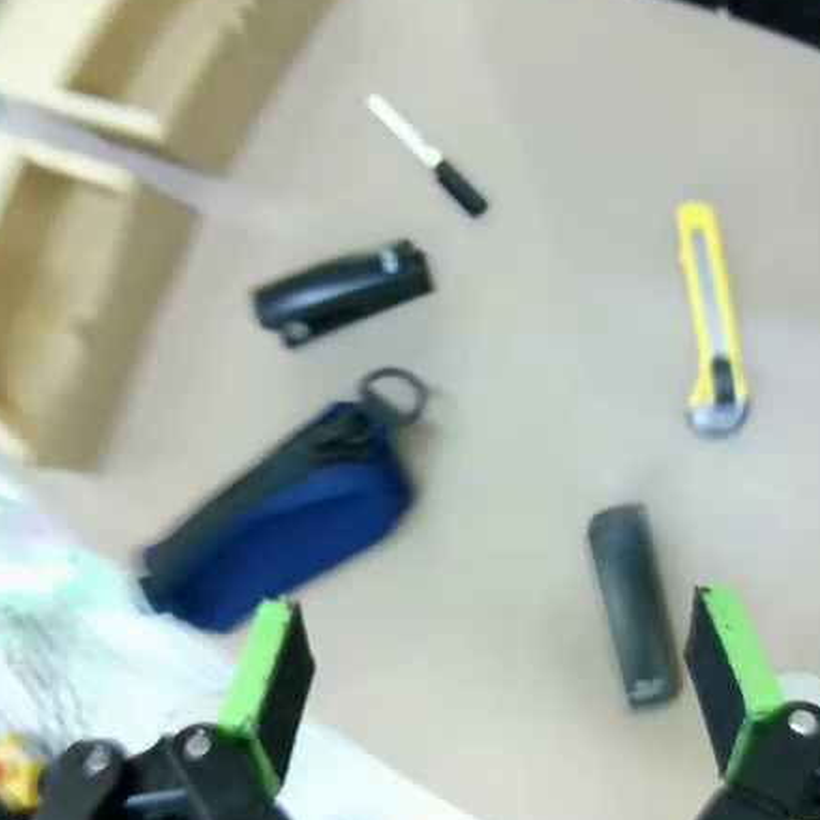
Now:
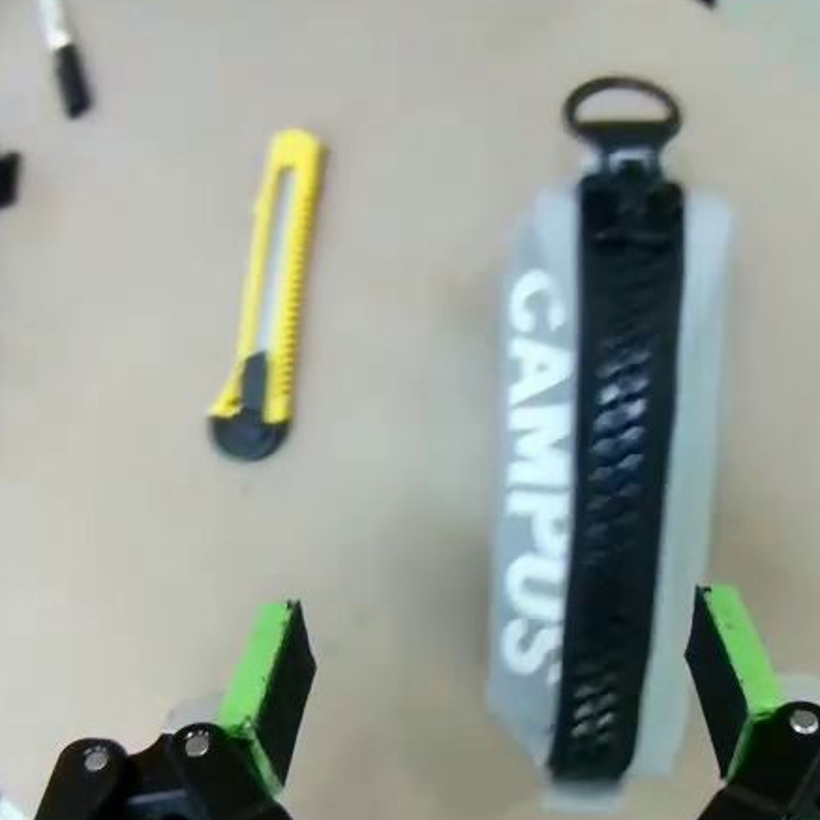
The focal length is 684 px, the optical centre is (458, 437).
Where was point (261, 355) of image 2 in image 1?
[720, 355]
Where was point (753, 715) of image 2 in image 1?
on the gripper
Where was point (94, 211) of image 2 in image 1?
[528, 284]
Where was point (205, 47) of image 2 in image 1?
[582, 154]
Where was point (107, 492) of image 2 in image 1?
[599, 497]
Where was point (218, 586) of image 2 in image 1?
[714, 543]
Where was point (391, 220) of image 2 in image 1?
[775, 253]
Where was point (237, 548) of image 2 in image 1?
[726, 508]
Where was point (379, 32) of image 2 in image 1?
[715, 130]
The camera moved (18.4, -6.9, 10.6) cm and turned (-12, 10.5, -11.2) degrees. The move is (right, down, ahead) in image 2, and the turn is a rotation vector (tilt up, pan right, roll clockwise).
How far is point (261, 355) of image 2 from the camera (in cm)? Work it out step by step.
Same point in image 1: (720, 355)
Lens distortion: too large to triangulate
Depth by eye ≈ 28.4 cm
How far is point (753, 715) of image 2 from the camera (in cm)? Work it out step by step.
Same point in image 1: it moves with the camera, so can't triangulate
Depth by eye ≈ 9.3 cm
